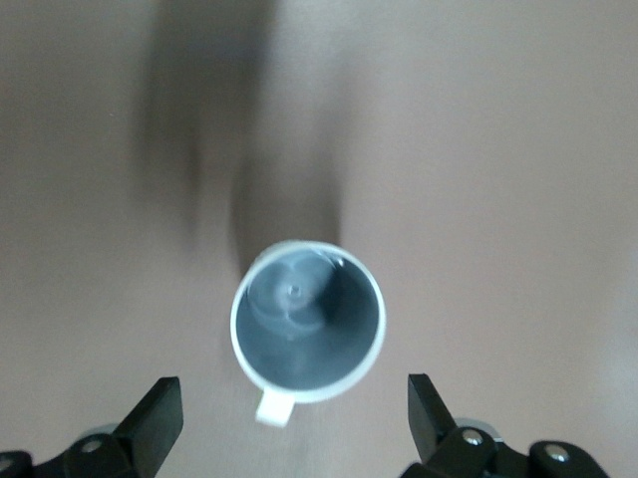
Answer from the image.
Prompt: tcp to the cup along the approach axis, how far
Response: 13.4 cm

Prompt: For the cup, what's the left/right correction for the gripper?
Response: 0.3 cm to the right

